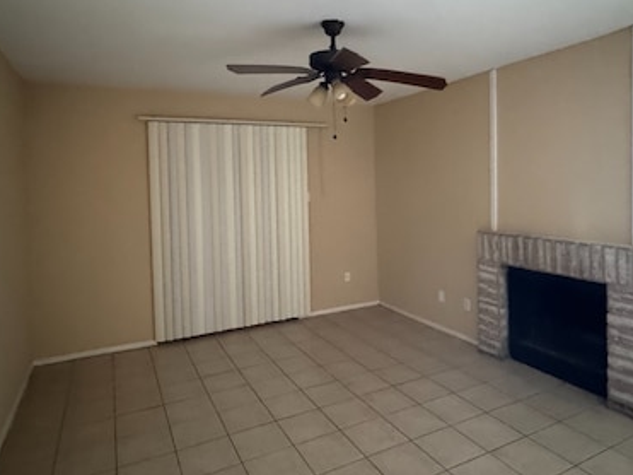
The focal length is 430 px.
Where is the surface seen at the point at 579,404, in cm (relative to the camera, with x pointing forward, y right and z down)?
(294, 178, 109)

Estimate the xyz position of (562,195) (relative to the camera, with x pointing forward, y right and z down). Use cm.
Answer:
(308, 185, -33)

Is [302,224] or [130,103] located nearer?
[130,103]

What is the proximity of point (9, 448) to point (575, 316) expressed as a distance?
12.5 feet

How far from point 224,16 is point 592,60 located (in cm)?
248

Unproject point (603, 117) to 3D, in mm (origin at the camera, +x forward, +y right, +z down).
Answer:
(2737, 1967, -837)

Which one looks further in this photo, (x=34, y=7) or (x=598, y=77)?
(x=598, y=77)

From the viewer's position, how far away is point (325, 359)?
12.6ft

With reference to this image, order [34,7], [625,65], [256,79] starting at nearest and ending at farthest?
[34,7] < [625,65] < [256,79]

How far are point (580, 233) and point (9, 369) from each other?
4079 mm

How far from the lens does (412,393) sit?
3.19 metres

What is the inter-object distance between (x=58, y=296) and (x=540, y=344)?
413cm

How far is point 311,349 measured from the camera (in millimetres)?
4092

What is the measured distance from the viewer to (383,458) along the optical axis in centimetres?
251

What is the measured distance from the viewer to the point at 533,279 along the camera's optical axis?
11.3 ft

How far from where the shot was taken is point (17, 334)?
3.42 meters

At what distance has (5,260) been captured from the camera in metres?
3.04

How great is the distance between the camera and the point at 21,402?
3.36 meters

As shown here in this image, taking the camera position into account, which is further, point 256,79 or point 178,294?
point 178,294

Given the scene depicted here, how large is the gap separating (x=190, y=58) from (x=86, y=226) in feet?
6.27

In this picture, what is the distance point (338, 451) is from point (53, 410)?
80.4 inches

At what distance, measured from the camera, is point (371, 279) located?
5.36m

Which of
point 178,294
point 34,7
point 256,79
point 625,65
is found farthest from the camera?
point 178,294
